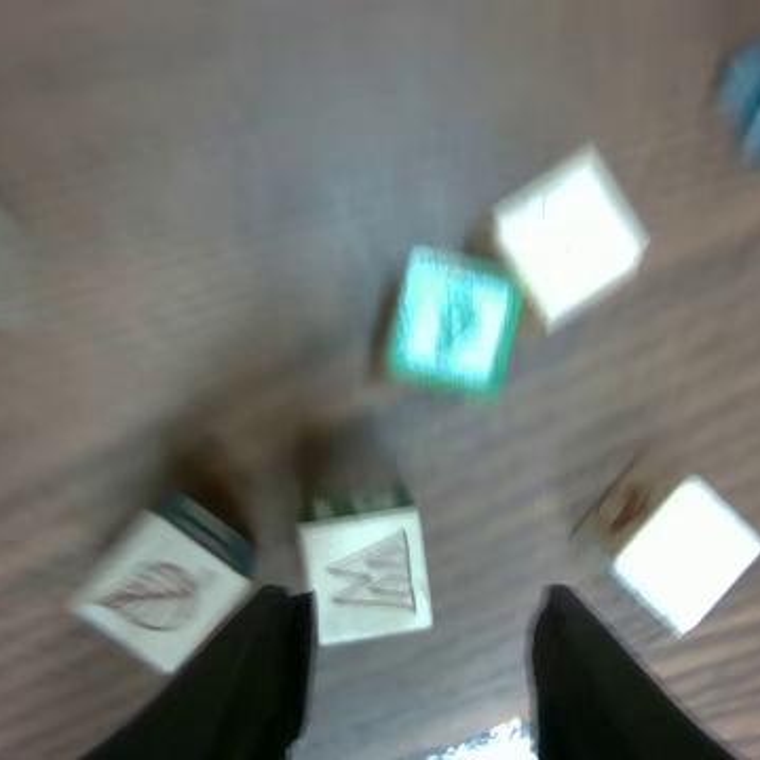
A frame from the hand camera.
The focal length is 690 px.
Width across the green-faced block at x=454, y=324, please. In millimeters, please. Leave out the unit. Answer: 29
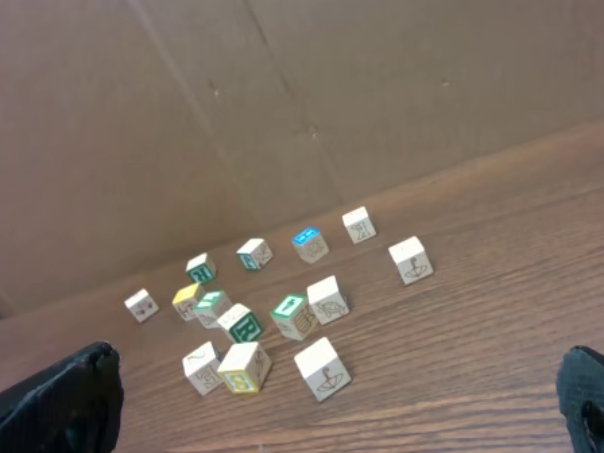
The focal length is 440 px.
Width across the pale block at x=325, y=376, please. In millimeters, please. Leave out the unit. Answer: 30
